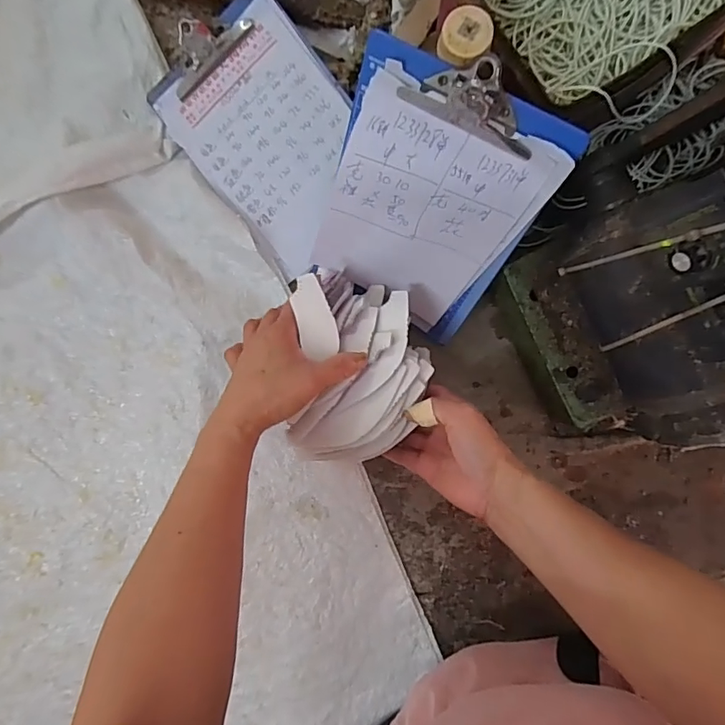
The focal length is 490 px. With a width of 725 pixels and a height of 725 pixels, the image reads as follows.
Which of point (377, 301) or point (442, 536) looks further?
point (442, 536)

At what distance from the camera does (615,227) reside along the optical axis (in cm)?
30.6

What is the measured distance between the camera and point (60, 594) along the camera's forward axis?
1.613 ft

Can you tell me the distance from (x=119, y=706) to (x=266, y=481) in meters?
0.248

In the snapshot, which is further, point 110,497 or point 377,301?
point 110,497

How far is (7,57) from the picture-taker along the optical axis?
47.5 centimetres

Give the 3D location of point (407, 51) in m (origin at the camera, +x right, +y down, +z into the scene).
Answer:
(0.028, -0.190, 0.298)

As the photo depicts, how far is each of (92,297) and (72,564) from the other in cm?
27.1

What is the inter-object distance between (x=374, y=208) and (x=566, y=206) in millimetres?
185

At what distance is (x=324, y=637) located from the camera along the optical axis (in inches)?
18.87

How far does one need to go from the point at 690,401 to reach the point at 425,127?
245mm

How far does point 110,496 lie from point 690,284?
1.698 ft

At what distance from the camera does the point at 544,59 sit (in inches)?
14.10

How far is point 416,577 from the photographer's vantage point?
1.560ft

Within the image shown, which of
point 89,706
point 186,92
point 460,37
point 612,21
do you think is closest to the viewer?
point 89,706

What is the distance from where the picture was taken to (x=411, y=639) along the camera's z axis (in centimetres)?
47.4

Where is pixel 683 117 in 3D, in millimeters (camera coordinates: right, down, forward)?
(195, -149, 298)

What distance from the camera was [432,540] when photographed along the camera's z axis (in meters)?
0.476

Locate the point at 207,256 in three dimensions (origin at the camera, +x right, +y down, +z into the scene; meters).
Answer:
(-0.152, -0.104, 0.474)

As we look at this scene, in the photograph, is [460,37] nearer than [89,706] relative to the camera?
No

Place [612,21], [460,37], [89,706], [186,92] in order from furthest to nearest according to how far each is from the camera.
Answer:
[186,92]
[612,21]
[460,37]
[89,706]

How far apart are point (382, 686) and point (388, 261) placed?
16.02 inches

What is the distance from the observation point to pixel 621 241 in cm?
30.0
